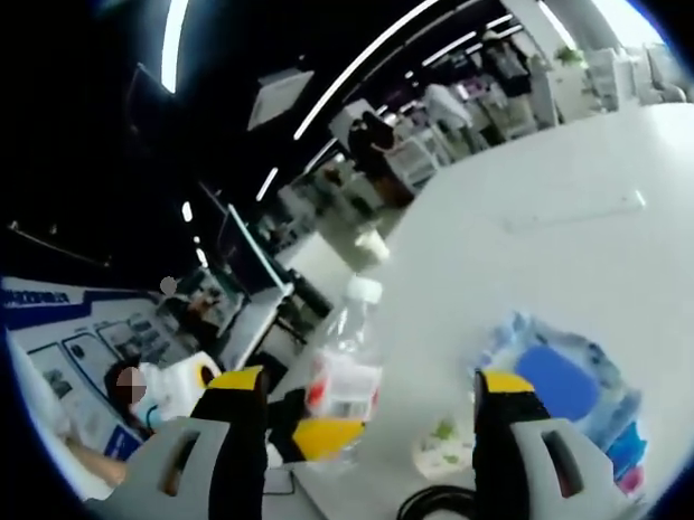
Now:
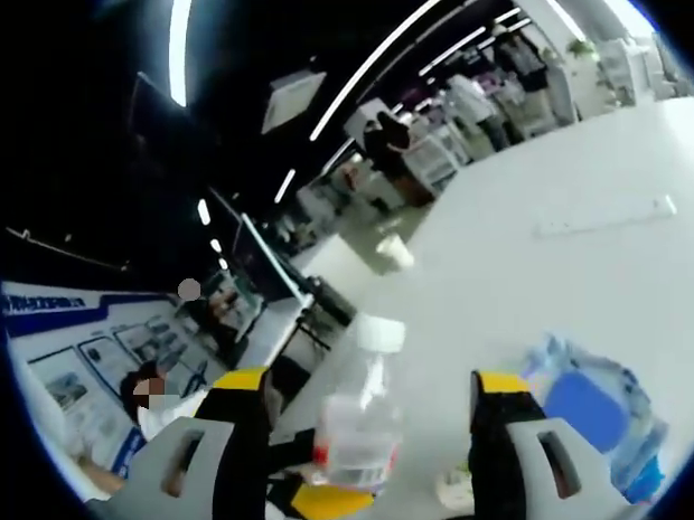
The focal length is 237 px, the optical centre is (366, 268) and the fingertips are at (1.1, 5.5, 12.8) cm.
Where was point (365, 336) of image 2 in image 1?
[352, 288]
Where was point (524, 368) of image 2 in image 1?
[490, 345]
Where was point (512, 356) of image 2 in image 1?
[479, 333]
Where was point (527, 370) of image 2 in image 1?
[494, 347]
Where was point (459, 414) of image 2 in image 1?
[432, 388]
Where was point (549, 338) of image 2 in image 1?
[514, 315]
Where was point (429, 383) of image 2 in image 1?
[402, 361]
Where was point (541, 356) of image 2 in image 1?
[507, 332]
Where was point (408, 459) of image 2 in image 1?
[382, 429]
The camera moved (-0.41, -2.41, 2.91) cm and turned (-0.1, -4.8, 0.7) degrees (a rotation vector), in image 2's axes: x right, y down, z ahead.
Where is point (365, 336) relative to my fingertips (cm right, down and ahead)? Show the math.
Same point in image 1: (352, 288)
Lens distortion: small
Without the rotation = (352, 288) rotated by (0.1, 4.8, -0.7) degrees = (372, 288)
Disparity in y = 288 - 336 = -48 px
Pixels from centre = 288 - 268 = 20 px
Depth = (focal length * move down - pixels from centre * move ahead) / disparity = (237 * (-2.41) - 20 * 2.91) / (-48) = (-571.17 - 58.2) / (-48) = -629.37 / (-48) = 13.1 cm
Right of the camera = (x - centre x) * depth / focal length = (365 - 366) * 13.1 / 237 = -0.1 cm
Down from the camera = (y - centre y) * depth / focal length = (336 - 268) * 13.1 / 237 = 3.8 cm
From the fingertips = (right, down, depth) - fingertips = (-0.1, 3.8, 13.1) - (1.1, 5.5, 12.8) = (-1.2, -1.7, 0.3) cm
Between the fingers? maybe
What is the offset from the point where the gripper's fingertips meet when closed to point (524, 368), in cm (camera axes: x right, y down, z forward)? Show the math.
Same point in image 1: (490, 345)
Lens distortion: too large to triangulate
Depth by eye: about 20.7 cm
Right of the camera: about 17.8 cm
Down from the camera: about 11.3 cm
From the fingertips = (right, down, depth) - fingertips = (17.8, 11.3, 20.7) - (1.1, 5.5, 12.8) = (16.7, 5.8, 7.9) cm
Between the fingers? no
